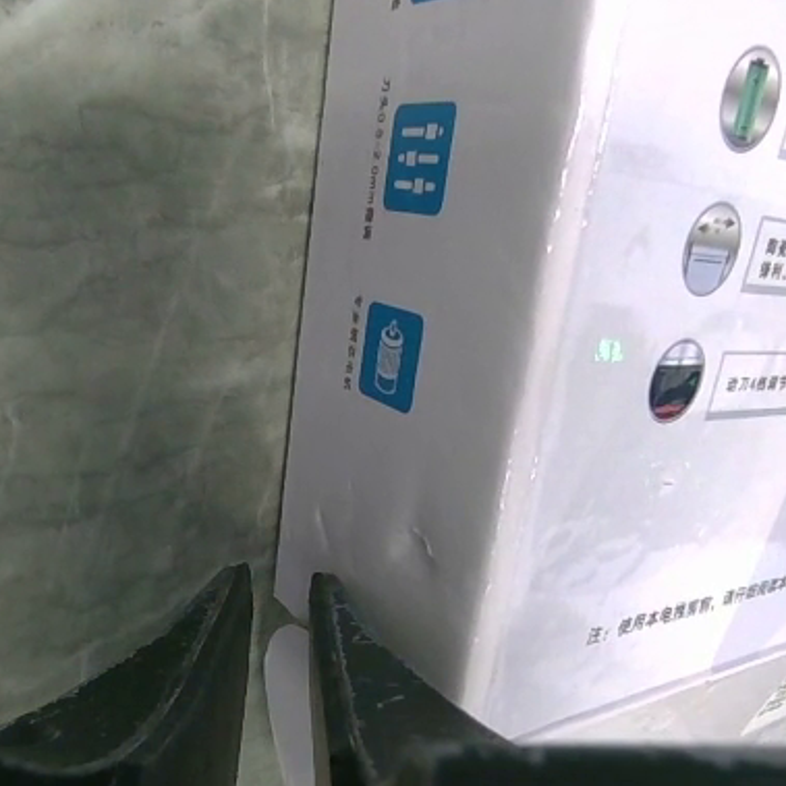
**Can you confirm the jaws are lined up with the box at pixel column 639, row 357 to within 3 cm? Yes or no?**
No.

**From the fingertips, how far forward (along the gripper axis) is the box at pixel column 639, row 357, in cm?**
1.0 cm.

